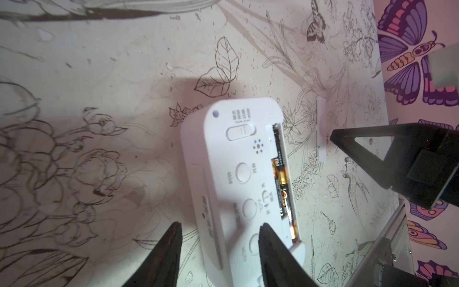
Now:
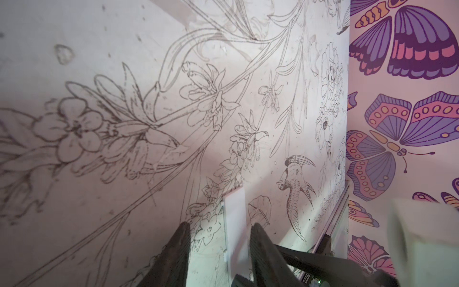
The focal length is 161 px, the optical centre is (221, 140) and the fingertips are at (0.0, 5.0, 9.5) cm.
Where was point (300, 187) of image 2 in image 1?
[357, 182]
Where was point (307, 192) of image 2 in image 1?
[362, 189]
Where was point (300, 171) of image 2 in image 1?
[355, 170]
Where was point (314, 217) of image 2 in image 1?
[370, 213]
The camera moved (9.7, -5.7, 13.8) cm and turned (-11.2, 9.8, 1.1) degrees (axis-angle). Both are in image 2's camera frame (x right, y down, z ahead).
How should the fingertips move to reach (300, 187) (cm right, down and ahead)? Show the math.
In image 1: (357, 182)
Lens distortion: small
Corrected for the turn = (357, 182) rotated by (11.2, -9.8, -1.1) degrees = (313, 145)
Disparity in y = 145 - 187 = -42 px
Pixels from centre = 145 - 140 = 5 px
Depth = (focal length * move down - pixels from centre * move ahead) / disparity = (161 * (-5.7) - 5 * 13.8) / (-42) = (-917.7 - 69) / (-42) = -986.7 / (-42) = 23.5 cm
Right of the camera ~ 11.6 cm
Down from the camera ~ 6.4 cm
From the fingertips = (right, down, depth) - fingertips = (11.6, 6.4, 23.5) - (0.0, 5.0, 9.5) = (11.6, 1.4, 14.0) cm
Between the fingers? no
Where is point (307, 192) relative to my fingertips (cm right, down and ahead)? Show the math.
In image 1: (362, 189)
Lens distortion: small
Corrected for the turn = (362, 189) rotated by (11.2, -9.8, -1.1) degrees = (316, 150)
Disparity in y = 150 - 192 = -42 px
Pixels from centre = 150 - 140 = 10 px
Depth = (focal length * move down - pixels from centre * move ahead) / disparity = (161 * (-5.7) - 10 * 13.8) / (-42) = (-917.7 - 138) / (-42) = -1055.7 / (-42) = 25.1 cm
Right of the camera ~ 13.4 cm
Down from the camera ~ 7.5 cm
From the fingertips = (right, down, depth) - fingertips = (13.4, 7.5, 25.1) - (0.0, 5.0, 9.5) = (13.4, 2.5, 15.6) cm
Between the fingers? no
